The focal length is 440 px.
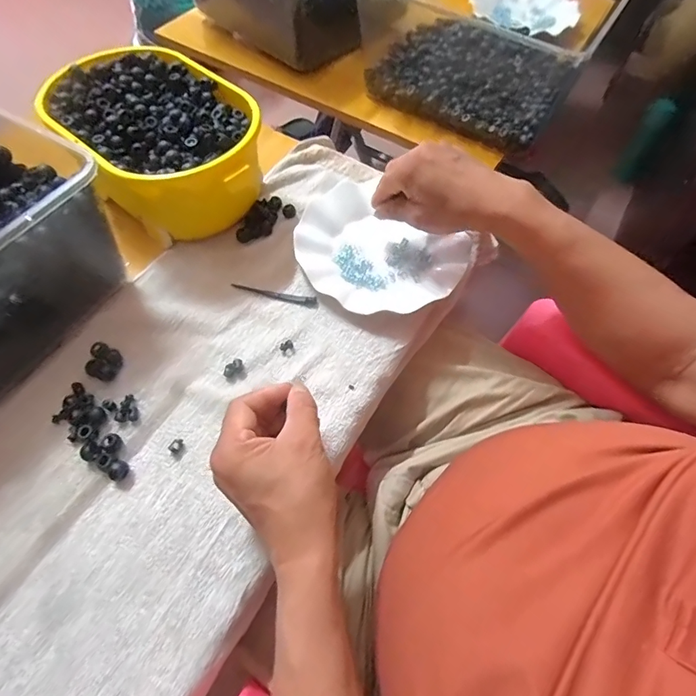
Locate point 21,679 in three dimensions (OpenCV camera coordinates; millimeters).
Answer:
(-222, 226, 296)

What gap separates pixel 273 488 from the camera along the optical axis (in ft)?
0.914

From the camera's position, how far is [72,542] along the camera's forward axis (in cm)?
33.9

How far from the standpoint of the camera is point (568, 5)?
0.795 meters

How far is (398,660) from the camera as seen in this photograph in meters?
0.278

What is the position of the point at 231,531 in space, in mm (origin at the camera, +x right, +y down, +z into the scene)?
(-92, 146, 345)

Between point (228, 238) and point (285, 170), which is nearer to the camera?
point (228, 238)

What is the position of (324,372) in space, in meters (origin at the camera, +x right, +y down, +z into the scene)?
(-0.022, 0.023, 0.413)

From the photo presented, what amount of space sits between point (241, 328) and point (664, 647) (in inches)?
14.82

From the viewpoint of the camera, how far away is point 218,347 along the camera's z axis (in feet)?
1.386

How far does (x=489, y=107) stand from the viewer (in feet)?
2.032

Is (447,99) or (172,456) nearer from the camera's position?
(172,456)

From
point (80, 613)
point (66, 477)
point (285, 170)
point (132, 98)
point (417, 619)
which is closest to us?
point (417, 619)

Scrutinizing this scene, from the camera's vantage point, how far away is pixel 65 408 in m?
0.385

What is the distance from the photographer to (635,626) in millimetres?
208

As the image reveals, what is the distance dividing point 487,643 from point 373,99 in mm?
665

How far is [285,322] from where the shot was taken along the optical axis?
44.1 cm

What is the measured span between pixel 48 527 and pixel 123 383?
12.6 cm

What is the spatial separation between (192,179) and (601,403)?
45.0 centimetres

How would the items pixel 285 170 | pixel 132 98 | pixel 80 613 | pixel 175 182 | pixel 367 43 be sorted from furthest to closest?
pixel 367 43 → pixel 285 170 → pixel 132 98 → pixel 175 182 → pixel 80 613

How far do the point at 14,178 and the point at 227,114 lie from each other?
208mm

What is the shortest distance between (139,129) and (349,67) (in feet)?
1.211

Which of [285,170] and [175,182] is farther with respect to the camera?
[285,170]
